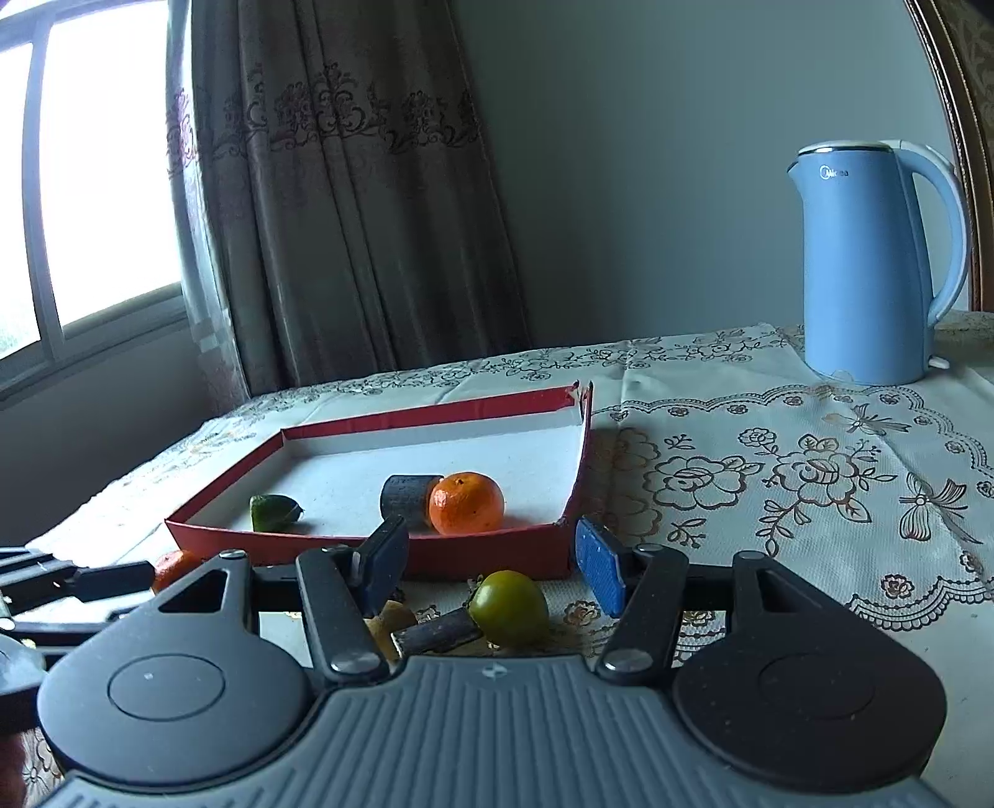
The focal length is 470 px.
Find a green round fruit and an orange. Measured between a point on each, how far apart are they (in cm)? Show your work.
Green round fruit: at (509, 607), depth ≈ 17.6 cm
Orange: at (467, 500), depth ≈ 25.8 cm
Offset across the image ≈ 3.6 cm
Depth offset = 25.8 - 17.6 = 8.2 cm
Total distance = sqrt(offset across the image^2 + depth offset^2) = sqrt(3.6^2 + 8.2^2) = 9.0 cm
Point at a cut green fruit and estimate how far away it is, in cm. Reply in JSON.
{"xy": [274, 511], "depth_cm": 30.8}
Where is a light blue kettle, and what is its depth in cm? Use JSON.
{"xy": [871, 309], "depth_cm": 31.0}
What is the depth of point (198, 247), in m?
0.784
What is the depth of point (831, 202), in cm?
31.1
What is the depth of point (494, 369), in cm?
61.4
